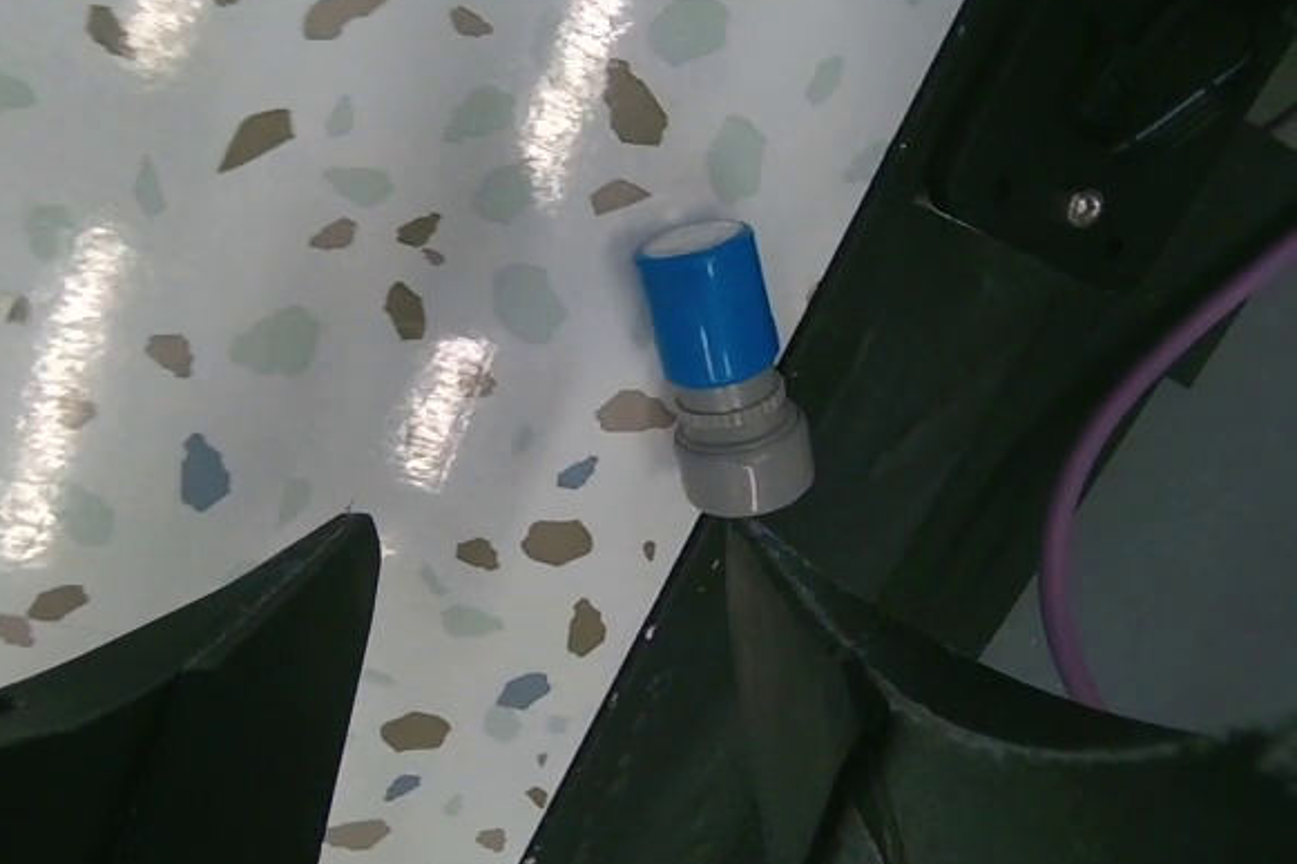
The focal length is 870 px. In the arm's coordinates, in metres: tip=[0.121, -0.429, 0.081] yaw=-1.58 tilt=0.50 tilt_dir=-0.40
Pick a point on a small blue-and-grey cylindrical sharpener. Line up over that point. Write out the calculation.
Small blue-and-grey cylindrical sharpener: pixel (744, 445)
Spot straight below the gripper: (501, 384)
Gap right in the picture ≈ 0.051 m
Gap up in the picture ≈ -0.008 m
Picture right, in the arm's axes = (cos(yaw), sin(yaw)) = (cos(-1.58), sin(-1.58)) = (-0.009, -1.000)
Picture up, in the arm's axes = (-sin(yaw), cos(yaw)) = (1.000, -0.009)
Move = gap right · picture right + gap up · picture up = 0.051 · (-0.009, -1.000) + (-0.008) · (1.000, -0.009) = (-0.008, -0.051) m
Goal = tip + move = (0.121, -0.429) + (-0.008, -0.051) = (0.113, -0.480) m
Length of the move = √((-0.008)² + (-0.051)²) = 0.052 m
Lined up already (within 0.02 m)? 0.052 ≥ 0.02, so no
